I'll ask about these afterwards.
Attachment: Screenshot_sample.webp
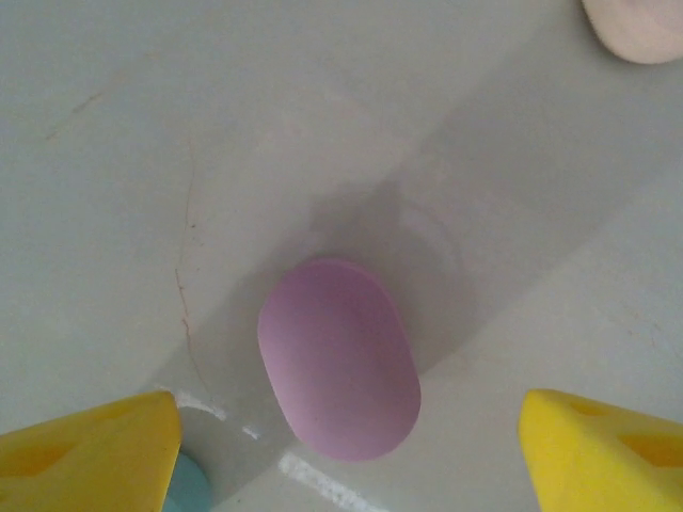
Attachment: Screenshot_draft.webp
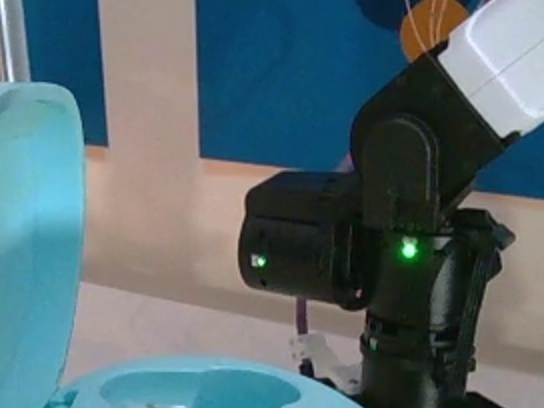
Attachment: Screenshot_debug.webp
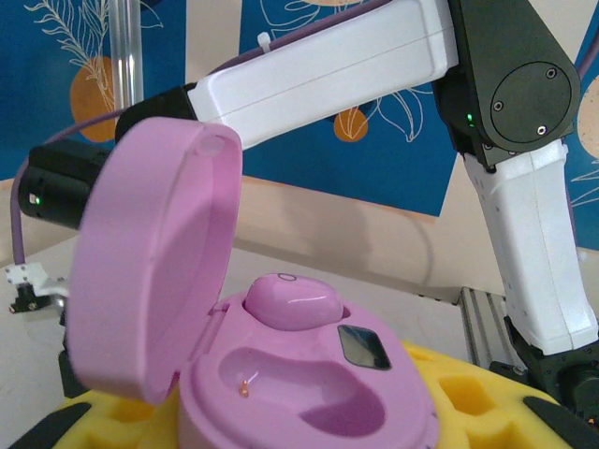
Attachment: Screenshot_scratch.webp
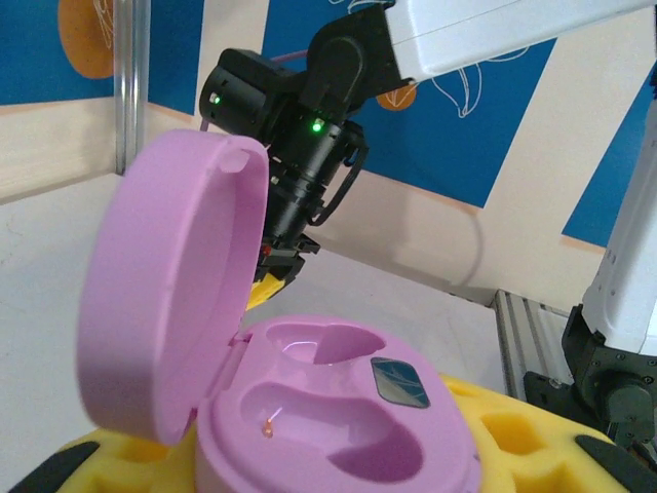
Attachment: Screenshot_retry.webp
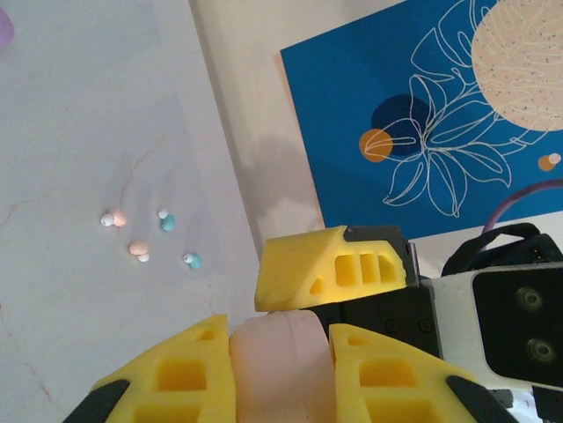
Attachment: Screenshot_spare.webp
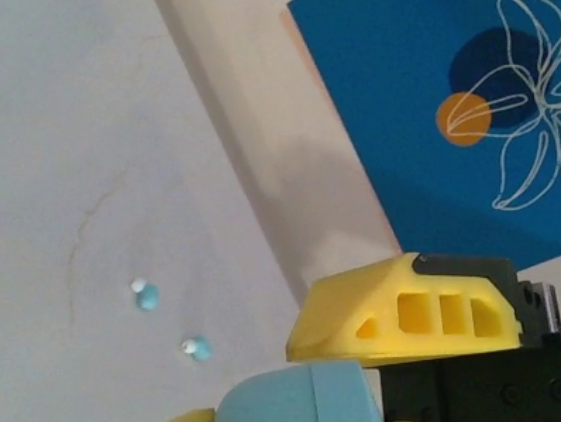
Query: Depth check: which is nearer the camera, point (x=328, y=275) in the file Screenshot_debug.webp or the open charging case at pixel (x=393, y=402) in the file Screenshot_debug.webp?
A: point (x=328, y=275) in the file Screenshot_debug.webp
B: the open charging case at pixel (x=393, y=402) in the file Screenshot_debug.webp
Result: B
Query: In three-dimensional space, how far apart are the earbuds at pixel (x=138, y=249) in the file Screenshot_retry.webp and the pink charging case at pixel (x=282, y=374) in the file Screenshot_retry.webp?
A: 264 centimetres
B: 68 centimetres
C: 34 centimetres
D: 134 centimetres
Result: C
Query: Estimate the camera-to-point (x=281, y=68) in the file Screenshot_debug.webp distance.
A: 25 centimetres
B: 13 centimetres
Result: A
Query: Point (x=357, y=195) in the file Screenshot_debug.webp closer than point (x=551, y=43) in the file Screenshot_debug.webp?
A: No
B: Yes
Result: A
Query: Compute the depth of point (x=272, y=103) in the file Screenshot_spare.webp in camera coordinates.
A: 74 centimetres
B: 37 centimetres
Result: A
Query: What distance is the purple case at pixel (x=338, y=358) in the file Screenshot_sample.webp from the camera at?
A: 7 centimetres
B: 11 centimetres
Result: B
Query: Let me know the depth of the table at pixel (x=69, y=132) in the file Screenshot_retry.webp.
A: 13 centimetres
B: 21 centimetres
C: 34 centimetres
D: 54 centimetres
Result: C
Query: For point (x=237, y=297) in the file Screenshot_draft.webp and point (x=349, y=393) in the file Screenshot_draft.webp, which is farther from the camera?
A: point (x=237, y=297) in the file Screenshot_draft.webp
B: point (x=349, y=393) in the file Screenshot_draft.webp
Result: A
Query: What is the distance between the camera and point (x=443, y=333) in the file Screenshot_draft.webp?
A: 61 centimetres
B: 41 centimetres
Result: B
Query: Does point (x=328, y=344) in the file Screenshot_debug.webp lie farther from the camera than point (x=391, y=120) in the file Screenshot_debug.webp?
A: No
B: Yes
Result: A
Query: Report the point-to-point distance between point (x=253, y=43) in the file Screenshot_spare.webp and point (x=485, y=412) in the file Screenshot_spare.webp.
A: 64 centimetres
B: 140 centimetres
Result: A
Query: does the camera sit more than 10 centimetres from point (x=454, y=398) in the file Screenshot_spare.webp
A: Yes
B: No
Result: A
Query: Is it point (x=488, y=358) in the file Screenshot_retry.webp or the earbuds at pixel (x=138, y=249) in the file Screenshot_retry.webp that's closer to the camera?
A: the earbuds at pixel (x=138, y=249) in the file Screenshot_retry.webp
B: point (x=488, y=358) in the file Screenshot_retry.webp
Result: B
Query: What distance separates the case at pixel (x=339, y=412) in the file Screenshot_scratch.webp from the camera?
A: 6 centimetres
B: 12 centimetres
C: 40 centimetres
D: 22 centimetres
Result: A
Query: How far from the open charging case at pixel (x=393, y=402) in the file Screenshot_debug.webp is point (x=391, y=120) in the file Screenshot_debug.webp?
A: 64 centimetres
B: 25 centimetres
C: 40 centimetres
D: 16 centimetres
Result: A
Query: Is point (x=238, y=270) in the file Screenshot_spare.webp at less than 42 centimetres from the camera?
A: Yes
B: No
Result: B
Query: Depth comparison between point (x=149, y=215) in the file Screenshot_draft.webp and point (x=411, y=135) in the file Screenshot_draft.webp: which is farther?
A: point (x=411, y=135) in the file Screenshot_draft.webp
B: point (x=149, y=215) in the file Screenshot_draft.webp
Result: B
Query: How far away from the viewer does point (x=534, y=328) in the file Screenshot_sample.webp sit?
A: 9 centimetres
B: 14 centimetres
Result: B
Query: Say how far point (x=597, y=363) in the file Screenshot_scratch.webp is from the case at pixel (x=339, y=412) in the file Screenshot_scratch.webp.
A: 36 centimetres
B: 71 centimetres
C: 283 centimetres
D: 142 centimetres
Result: A
